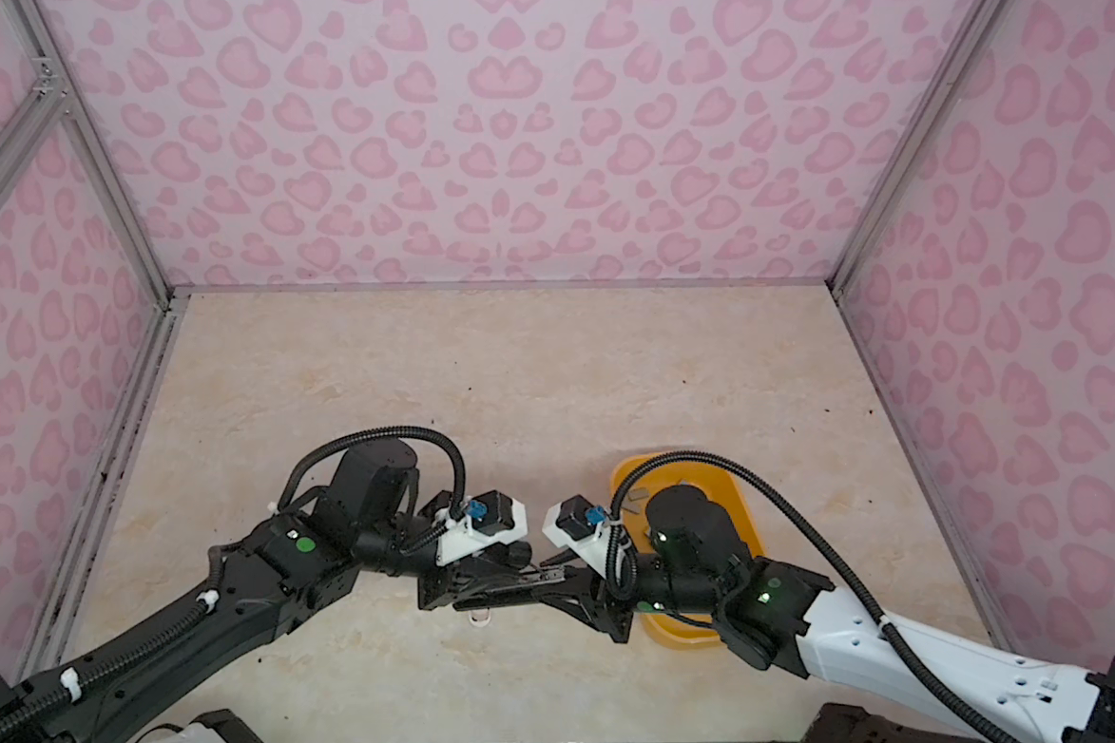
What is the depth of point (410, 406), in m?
1.083
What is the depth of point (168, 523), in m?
0.956
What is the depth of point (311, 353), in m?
1.152
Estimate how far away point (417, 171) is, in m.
1.097
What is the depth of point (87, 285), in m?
1.062
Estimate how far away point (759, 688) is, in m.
0.821
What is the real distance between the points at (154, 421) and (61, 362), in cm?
15.2
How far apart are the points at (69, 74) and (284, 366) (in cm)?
49.7
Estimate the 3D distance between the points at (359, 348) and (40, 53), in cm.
58.5
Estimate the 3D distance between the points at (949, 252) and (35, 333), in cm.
126.5
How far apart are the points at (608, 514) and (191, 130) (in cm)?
80.6
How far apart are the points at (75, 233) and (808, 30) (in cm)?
105.0
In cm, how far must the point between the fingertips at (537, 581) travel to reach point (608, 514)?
15.4
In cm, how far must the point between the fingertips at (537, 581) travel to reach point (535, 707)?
16.1
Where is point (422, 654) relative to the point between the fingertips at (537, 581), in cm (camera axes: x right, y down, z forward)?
-12.9, 11.1, 7.5
